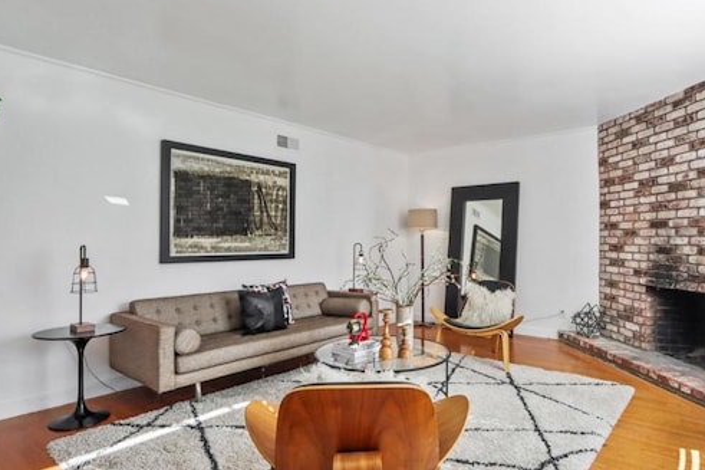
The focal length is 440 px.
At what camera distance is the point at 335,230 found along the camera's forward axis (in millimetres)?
5503

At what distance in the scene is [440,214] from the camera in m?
6.27

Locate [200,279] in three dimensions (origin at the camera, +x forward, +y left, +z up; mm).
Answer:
(4232, 1396, -419)

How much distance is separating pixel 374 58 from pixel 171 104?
1.93 m

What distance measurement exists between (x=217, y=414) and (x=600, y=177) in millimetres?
4470

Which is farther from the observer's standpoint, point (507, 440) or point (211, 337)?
point (211, 337)

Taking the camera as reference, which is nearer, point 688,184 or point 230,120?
point 688,184

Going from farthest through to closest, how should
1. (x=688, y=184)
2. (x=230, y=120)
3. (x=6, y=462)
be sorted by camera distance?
1. (x=230, y=120)
2. (x=688, y=184)
3. (x=6, y=462)

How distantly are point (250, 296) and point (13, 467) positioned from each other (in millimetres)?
1858

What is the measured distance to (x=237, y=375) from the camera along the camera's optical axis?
3.97 metres

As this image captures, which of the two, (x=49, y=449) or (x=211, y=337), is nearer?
(x=49, y=449)

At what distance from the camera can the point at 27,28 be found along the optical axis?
2.90m

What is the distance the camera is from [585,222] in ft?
16.1

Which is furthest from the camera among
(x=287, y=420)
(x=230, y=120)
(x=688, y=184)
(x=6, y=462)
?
(x=230, y=120)

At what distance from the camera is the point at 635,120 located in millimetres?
4285

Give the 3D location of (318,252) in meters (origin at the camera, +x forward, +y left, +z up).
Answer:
(5.27, 0.39, -0.21)

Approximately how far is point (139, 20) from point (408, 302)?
2.41 m

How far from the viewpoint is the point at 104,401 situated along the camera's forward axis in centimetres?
345

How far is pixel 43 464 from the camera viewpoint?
2.47 metres

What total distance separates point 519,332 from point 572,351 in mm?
894

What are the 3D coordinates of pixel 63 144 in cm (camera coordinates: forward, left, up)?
(344, 210, 66)

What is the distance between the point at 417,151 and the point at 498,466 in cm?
482

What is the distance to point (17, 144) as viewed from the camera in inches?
128
